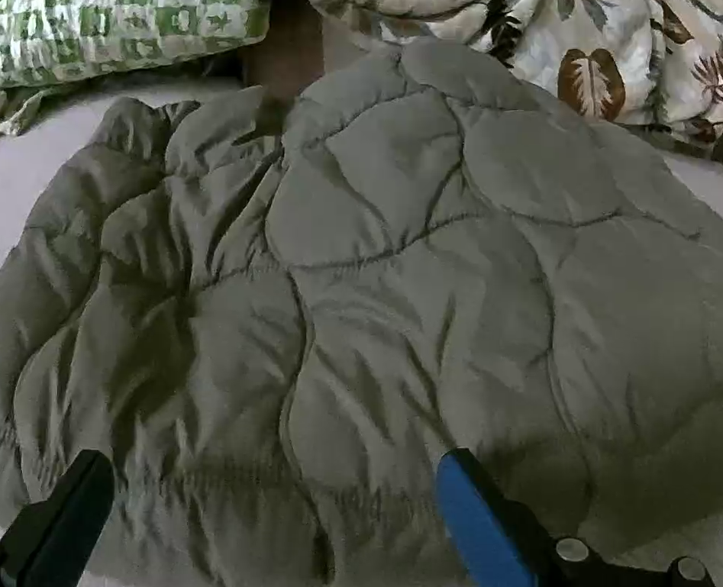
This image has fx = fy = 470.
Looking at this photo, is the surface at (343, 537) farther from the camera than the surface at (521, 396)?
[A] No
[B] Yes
[A] No
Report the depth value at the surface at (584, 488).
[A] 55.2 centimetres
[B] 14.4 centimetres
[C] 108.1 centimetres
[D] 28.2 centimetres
[B] 14.4 centimetres
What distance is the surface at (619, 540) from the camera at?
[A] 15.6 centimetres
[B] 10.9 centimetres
[A] 15.6 centimetres
